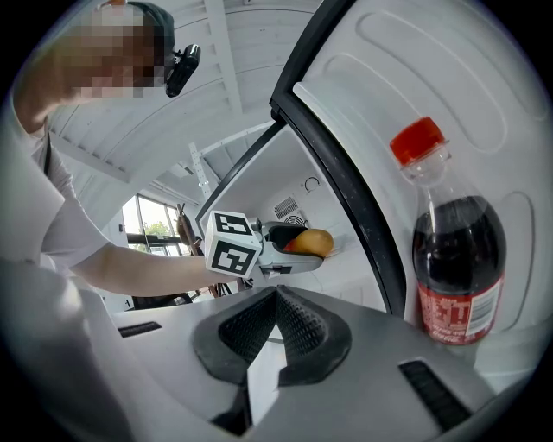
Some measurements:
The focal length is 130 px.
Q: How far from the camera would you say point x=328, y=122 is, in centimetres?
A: 9.8cm
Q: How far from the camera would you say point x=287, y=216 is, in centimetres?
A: 44.9cm
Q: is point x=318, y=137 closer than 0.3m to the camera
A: yes
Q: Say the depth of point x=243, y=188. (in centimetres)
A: 32.0cm
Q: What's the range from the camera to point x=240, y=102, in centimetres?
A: 124.1cm
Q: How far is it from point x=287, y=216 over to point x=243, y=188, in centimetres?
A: 18.9cm
